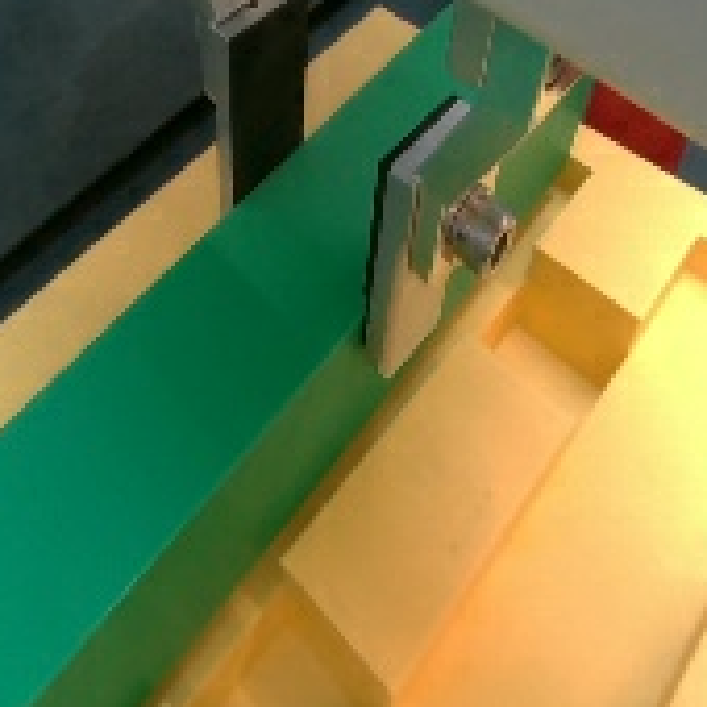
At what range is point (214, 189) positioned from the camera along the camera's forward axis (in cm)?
20.4

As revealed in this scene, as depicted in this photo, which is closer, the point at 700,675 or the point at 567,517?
the point at 700,675

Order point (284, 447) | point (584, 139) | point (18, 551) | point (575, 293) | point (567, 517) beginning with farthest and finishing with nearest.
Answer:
point (584, 139) > point (575, 293) > point (567, 517) > point (284, 447) > point (18, 551)

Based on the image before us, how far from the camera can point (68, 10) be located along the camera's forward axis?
272 millimetres

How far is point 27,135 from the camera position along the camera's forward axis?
0.859 ft

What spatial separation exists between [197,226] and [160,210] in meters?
0.014

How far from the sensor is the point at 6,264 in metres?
0.262

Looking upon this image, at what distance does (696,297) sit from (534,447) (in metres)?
0.072

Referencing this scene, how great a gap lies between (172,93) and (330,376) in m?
0.210

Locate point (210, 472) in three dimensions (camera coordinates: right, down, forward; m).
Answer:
(-0.025, 0.016, 0.112)

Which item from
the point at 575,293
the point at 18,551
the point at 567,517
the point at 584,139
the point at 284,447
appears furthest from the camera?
the point at 584,139

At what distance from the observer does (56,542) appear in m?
0.102

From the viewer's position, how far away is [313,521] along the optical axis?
150 millimetres

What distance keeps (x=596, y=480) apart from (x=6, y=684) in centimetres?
13.6

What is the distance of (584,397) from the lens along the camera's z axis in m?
0.197

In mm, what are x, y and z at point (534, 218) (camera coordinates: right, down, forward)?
(56, -32, 215)

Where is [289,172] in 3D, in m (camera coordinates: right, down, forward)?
(-0.015, -0.031, 0.150)

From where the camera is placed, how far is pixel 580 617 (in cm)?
15.0

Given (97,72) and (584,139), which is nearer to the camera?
(584,139)

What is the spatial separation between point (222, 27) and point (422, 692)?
0.363 ft

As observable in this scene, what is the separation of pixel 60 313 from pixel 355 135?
9.1cm

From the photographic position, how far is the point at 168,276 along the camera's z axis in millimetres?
131
